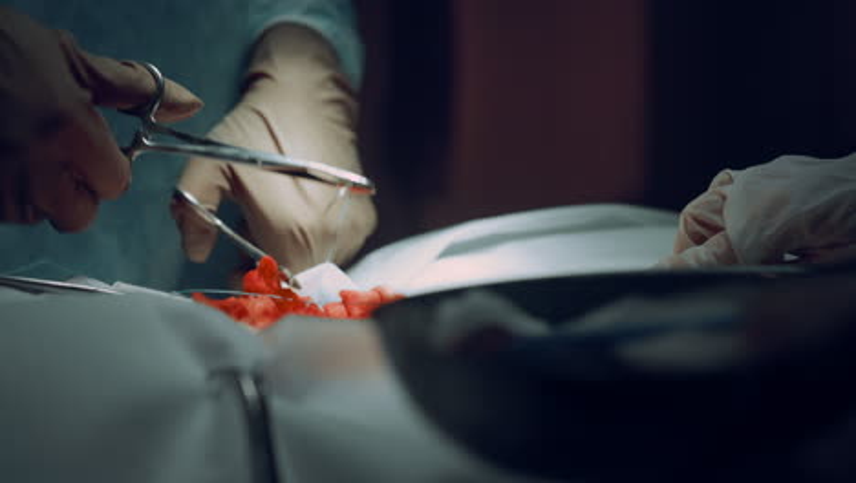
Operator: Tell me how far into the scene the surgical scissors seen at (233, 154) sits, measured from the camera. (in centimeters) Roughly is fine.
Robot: 52
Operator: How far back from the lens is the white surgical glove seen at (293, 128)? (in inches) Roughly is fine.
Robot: 24
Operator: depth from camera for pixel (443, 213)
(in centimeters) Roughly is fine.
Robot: 65
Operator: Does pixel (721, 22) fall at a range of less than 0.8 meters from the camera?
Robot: Yes.
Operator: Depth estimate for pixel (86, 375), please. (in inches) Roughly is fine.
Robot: 15
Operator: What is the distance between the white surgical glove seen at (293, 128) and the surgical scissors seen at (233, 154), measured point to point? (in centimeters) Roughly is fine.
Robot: 9
